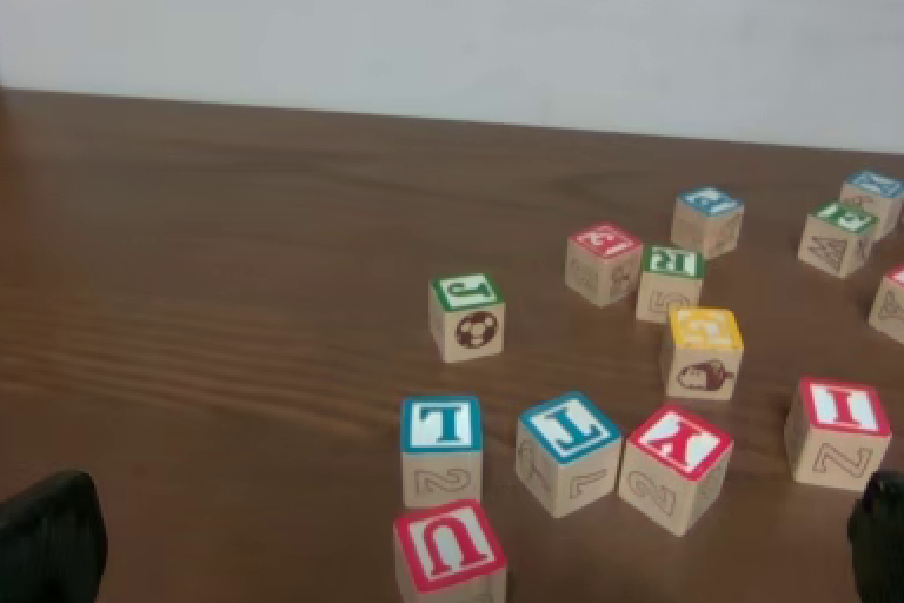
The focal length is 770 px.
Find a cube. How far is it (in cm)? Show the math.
Pixel: (568, 446)
Edge pixels: (542, 405), (594, 500)
Size in the image = sqrt((594 - 542)^2 + (500 - 405)^2) = 108 px
Physical size: about 4.1 cm
Distance from the camera = focal length * physical size / size in the image = 770 * 4.1 / 108 = 29.2 cm
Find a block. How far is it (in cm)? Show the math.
Pixel: (679, 453)
Edge pixels: (645, 513), (701, 420)
Size in the image = sqrt((701 - 645)^2 + (513 - 420)^2) = 109 px
Physical size: about 4.1 cm
Distance from the camera = focal length * physical size / size in the image = 770 * 4.1 / 109 = 29.0 cm
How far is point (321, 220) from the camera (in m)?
0.486
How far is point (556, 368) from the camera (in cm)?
36.8
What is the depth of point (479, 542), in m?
0.249
